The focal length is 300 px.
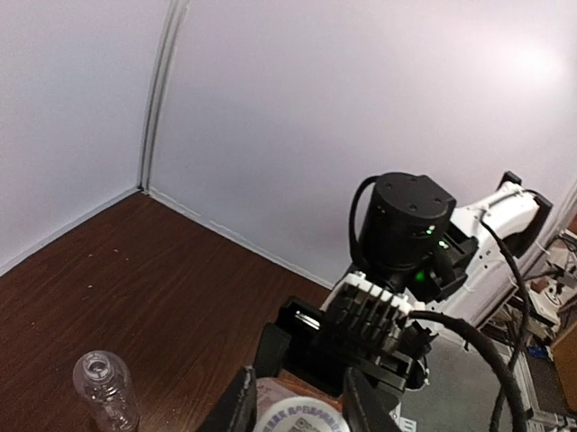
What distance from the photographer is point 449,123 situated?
53.6 centimetres

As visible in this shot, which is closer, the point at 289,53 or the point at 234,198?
the point at 289,53

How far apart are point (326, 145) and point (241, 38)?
1.029 feet

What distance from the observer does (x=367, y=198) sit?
658 mm

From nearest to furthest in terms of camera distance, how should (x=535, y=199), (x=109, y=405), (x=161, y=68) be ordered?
1. (x=109, y=405)
2. (x=535, y=199)
3. (x=161, y=68)

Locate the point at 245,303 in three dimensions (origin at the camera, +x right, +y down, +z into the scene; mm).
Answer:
(-103, 159, 596)

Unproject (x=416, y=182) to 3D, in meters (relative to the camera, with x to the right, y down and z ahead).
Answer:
(0.093, -0.033, 0.222)

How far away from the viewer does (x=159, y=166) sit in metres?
0.795

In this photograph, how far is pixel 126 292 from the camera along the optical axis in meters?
0.504

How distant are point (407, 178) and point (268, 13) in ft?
1.786

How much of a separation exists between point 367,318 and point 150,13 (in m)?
0.748

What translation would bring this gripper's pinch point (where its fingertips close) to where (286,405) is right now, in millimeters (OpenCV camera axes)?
(-4, -1, -16)

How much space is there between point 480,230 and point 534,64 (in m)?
0.443

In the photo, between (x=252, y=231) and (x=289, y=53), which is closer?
(x=289, y=53)

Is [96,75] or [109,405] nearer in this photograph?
[109,405]

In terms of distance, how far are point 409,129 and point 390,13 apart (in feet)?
0.791

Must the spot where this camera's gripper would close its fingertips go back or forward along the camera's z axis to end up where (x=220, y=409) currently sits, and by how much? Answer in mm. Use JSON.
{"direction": "back", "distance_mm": 26}

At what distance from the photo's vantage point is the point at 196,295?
1.852ft

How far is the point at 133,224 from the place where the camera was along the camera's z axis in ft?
2.148

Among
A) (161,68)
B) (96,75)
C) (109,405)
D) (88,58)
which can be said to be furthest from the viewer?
(161,68)

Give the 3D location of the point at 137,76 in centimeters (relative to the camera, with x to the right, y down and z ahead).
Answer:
(-38.0, -35.5, 59.8)

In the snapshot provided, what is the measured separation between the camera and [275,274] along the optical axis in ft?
2.295

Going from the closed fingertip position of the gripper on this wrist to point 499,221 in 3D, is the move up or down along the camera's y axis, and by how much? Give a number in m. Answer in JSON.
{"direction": "up", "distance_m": 0.057}

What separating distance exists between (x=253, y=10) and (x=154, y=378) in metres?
0.735

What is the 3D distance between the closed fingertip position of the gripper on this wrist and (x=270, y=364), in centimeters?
8.6

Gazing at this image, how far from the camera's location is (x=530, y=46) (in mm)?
406

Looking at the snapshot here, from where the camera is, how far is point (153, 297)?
52.1 cm
